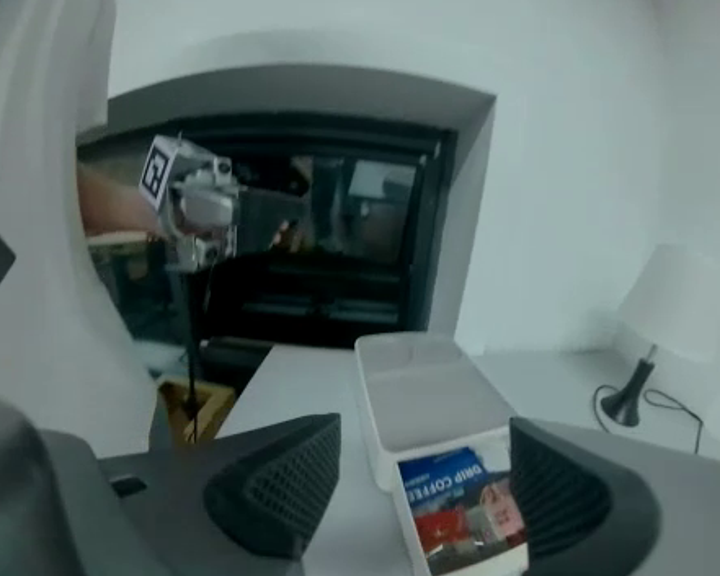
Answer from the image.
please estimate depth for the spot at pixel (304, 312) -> around 128.6 centimeters
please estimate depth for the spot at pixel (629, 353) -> around 46.1 centimeters
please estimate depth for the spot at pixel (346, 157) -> around 72.3 centimeters
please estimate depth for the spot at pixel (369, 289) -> around 130.9 centimeters
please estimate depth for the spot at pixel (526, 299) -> around 50.9 centimeters
